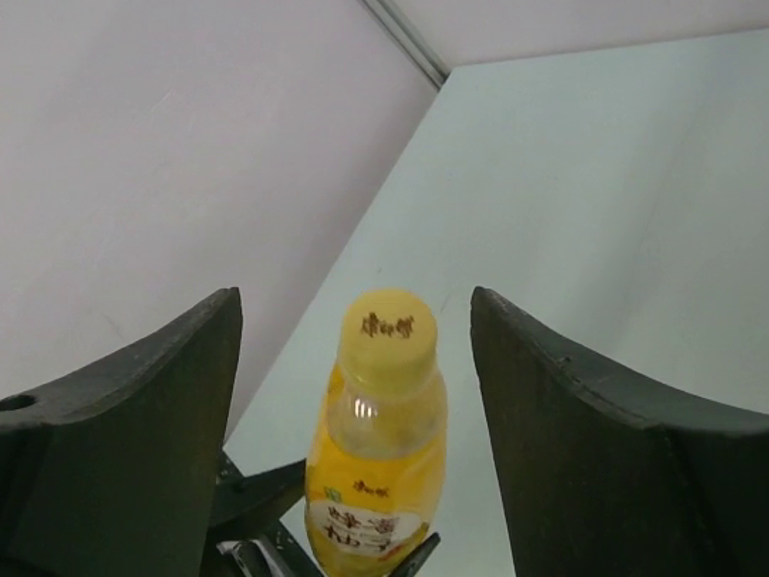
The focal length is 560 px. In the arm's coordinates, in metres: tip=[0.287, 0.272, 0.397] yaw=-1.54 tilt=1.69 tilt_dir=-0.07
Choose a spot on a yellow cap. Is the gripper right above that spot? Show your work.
Yellow cap: pixel (388, 336)
Spot straight below the gripper: (416, 349)
Gap right in the image: about -0.006 m
Gap up in the image: about 0.004 m
Image right, in the arm's axes = (cos(yaw), sin(yaw)) = (cos(-1.54), sin(-1.54)) = (0.031, -1.000)
Image up, in the arm's axes = (-sin(yaw), cos(yaw)) = (1.000, 0.031)
Move = gap right * image right + gap up * image up = -0.006 * (0.031, -1.000) + 0.004 * (1.000, 0.031) = (0.004, 0.006) m
Goal = tip + move = (0.287, 0.272) + (0.004, 0.006) = (0.291, 0.278) m
Distance to move = sqrt(0.004^2 + 0.006^2) = 0.007 m
Lined up (within 0.02 m)? 0.007 < 0.02, so yes
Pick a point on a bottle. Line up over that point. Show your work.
Bottle: pixel (378, 448)
Spot straight below the gripper: (416, 349)
Gap right in the image: about -0.038 m
Gap up in the image: about -0.007 m
Image right, in the arm's axes = (cos(yaw), sin(yaw)) = (cos(-1.54), sin(-1.54)) = (0.031, -1.000)
Image up, in the arm's axes = (-sin(yaw), cos(yaw)) = (1.000, 0.031)
Move = gap right * image right + gap up * image up = -0.038 * (0.031, -1.000) + (-0.007) * (1.000, 0.031) = (-0.008, 0.038) m
Goal = tip + move = (0.287, 0.272) + (-0.008, 0.038) = (0.279, 0.310) m
Distance to move = sqrt((-0.008)^2 + 0.038^2) = 0.039 m
Lined up already (within 0.02 m)? 0.039 >= 0.02, so no
